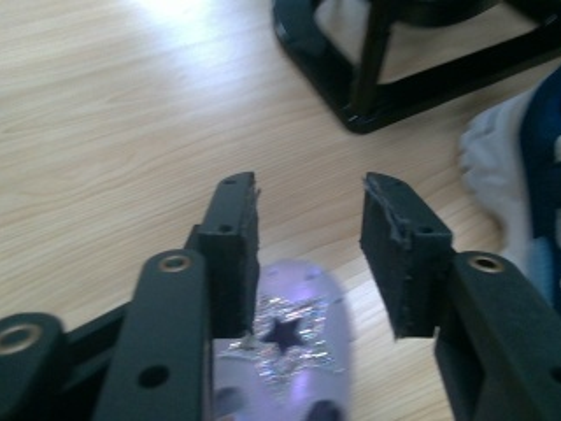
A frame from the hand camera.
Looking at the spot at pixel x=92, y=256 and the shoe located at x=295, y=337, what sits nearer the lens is the shoe located at x=295, y=337.
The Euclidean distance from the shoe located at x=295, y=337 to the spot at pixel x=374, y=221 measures 77 mm.
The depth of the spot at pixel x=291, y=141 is 274 mm.
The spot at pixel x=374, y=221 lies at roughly 103 mm from the camera.
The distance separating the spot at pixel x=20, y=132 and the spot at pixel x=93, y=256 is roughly 127 mm.
